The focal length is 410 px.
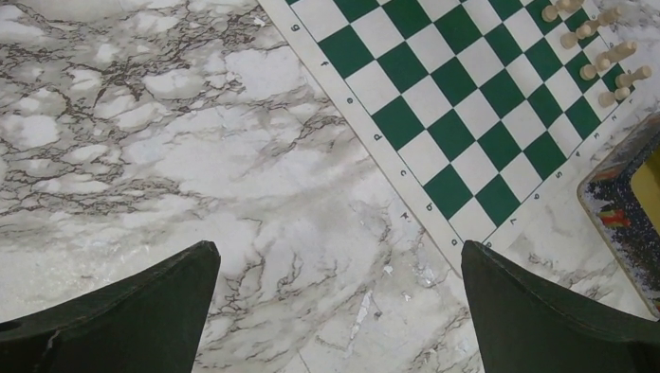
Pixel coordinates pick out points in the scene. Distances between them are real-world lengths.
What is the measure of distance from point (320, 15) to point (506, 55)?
0.618 feet

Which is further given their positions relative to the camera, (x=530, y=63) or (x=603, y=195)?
(x=530, y=63)

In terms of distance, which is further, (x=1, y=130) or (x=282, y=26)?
(x=282, y=26)

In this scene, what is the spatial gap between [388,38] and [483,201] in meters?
0.168

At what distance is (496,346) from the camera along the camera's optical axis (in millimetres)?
109

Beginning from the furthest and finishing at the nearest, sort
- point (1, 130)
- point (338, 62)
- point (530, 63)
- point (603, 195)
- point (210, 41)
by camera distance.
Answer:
point (530, 63), point (603, 195), point (338, 62), point (210, 41), point (1, 130)

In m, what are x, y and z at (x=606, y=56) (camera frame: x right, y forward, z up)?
(0.298, 0.423, 0.141)

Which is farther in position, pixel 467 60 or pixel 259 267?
pixel 467 60

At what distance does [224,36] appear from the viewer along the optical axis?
0.324 metres

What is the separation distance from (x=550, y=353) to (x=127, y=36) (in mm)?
327

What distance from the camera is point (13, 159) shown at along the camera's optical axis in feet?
0.898

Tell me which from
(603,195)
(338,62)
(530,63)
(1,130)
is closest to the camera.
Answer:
(1,130)

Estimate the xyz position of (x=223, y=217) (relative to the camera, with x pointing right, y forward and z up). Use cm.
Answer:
(-7.6, 30.2, -2.2)

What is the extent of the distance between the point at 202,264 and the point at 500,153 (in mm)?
319

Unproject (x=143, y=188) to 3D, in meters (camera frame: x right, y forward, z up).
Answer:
(-0.128, 0.291, -0.002)

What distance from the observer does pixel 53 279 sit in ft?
0.879

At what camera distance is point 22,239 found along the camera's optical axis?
0.268 metres

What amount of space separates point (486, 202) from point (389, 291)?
0.124m

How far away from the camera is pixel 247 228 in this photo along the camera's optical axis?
30.5 centimetres

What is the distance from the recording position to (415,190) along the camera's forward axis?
1.135 ft

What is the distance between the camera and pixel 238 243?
30.2cm

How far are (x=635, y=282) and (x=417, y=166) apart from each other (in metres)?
0.269

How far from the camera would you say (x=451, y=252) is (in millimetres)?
347
